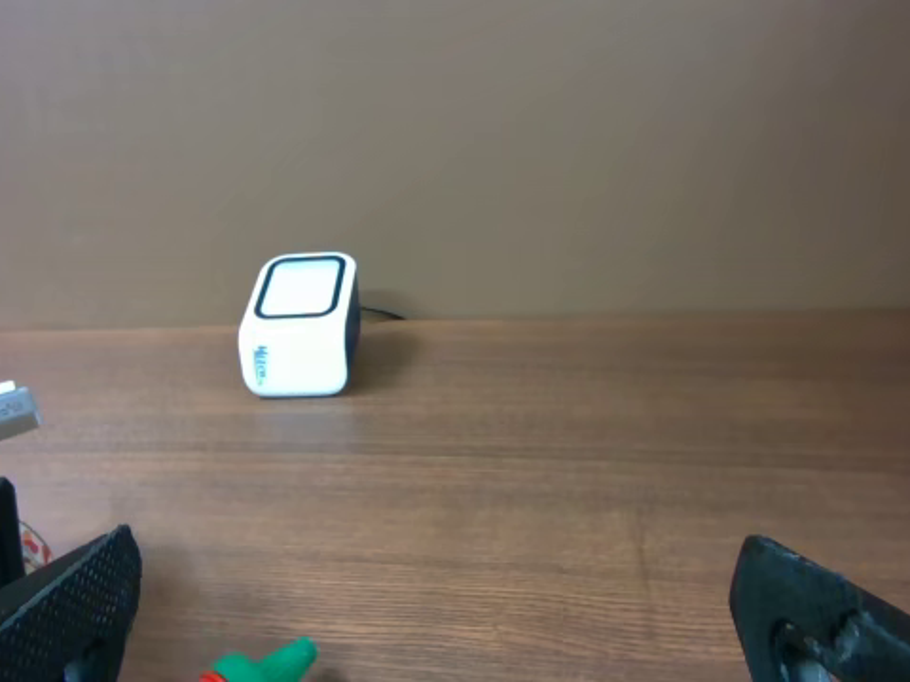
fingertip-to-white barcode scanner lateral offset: left by 113 millimetres
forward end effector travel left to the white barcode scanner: 386 millimetres
